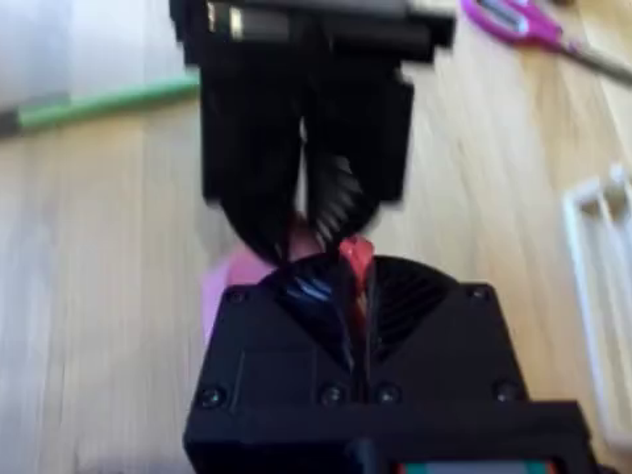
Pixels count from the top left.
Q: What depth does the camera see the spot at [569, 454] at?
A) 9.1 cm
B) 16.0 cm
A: A
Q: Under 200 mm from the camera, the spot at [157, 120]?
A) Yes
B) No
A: B
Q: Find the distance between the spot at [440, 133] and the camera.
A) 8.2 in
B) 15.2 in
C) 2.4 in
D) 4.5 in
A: B
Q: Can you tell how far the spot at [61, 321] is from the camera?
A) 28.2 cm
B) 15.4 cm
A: A
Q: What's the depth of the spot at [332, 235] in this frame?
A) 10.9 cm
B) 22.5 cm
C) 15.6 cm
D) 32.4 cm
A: B
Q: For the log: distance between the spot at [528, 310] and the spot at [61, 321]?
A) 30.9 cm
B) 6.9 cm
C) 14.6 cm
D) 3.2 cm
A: A
